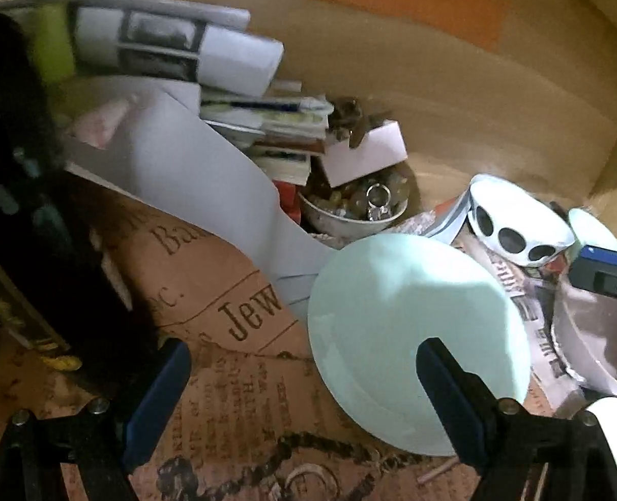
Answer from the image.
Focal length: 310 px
* **larger camera distance the spot at pixel x=382, y=325 or the printed tablecloth at x=223, y=400:** The spot at pixel x=382, y=325
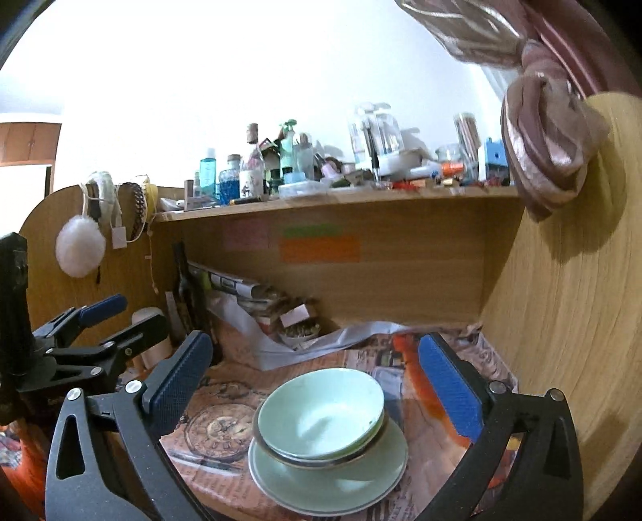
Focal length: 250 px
* **larger camera distance the spot at pixel x=264, y=274 or the pale green plate at x=372, y=472:** The spot at pixel x=264, y=274
